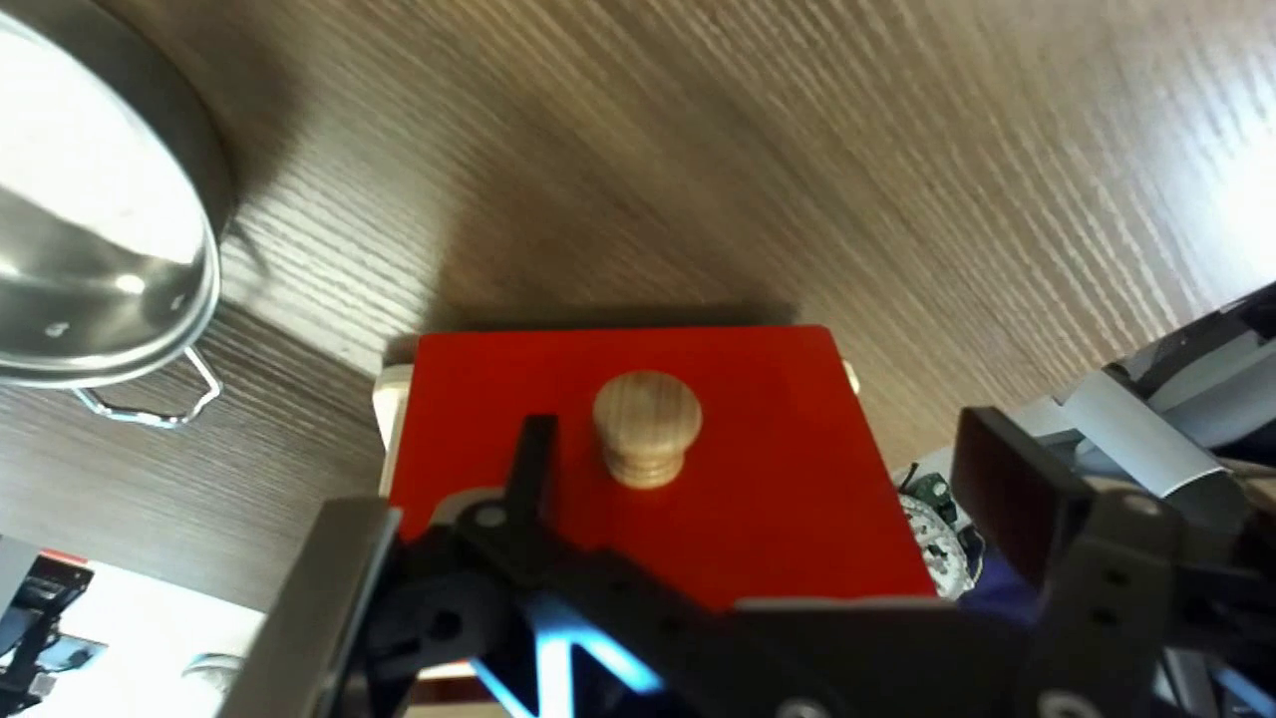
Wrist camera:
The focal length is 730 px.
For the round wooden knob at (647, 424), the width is 2.3 cm.
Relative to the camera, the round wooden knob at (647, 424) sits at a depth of 16.0 cm.
